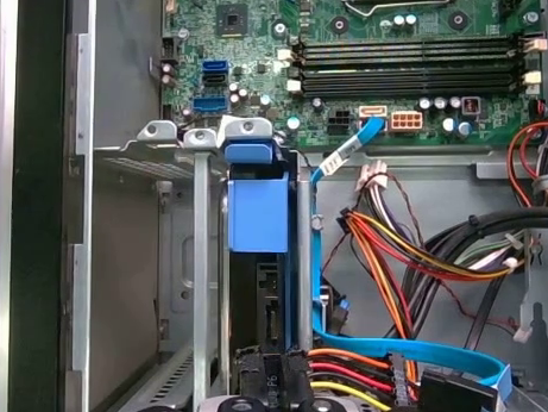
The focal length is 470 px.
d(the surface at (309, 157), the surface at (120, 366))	6.9 inches
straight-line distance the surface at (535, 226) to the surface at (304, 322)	5.5 inches
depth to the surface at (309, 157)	12.6 inches
